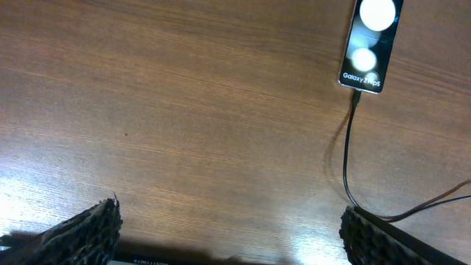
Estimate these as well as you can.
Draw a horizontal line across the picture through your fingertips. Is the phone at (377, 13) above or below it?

above

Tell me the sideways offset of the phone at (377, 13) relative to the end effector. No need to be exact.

right 21 cm

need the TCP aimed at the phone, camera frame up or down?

up

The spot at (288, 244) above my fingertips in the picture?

no

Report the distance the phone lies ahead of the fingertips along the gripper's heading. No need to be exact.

33 cm

